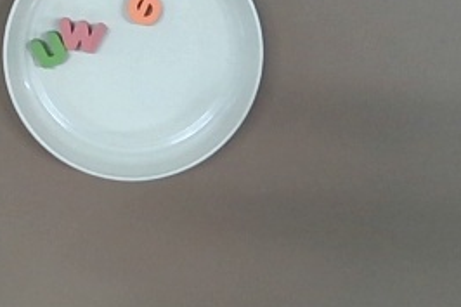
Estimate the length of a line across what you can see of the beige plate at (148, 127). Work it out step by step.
Actual span: about 19.9 cm
Edge pixels: (2, 53), (264, 53)
Span in pixels = 264 - 2 = 262 px
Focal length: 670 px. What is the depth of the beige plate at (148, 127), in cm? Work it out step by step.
Distance = focal length * actual span / span in pixels = 670 * 19.9 / 262 = 50.9 cm
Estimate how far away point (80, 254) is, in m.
0.59
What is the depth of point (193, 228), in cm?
58.5
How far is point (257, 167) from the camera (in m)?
0.57
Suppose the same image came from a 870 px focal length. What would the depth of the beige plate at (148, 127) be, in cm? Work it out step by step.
Distance = focal length * actual span / span in pixels = 870 * 19.9 / 262 = 66.1 cm
